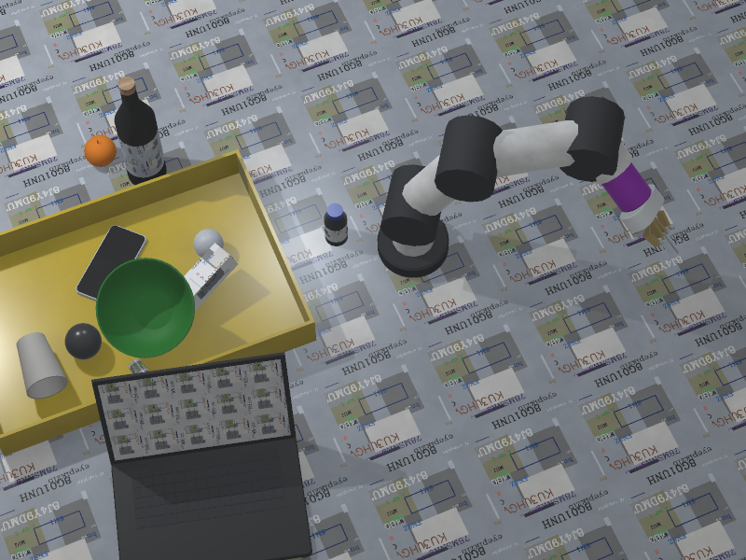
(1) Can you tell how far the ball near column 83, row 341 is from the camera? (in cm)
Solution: 320 centimetres
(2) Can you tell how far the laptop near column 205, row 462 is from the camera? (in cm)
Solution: 314 centimetres
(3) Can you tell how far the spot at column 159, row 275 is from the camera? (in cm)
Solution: 321 centimetres
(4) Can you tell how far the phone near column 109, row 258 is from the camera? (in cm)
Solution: 334 centimetres
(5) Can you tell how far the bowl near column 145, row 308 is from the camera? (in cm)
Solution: 323 centimetres
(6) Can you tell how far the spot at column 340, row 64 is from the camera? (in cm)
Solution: 356 centimetres
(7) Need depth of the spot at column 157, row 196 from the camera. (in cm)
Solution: 339 centimetres
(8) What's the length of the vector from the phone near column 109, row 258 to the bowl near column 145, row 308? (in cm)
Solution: 17 centimetres
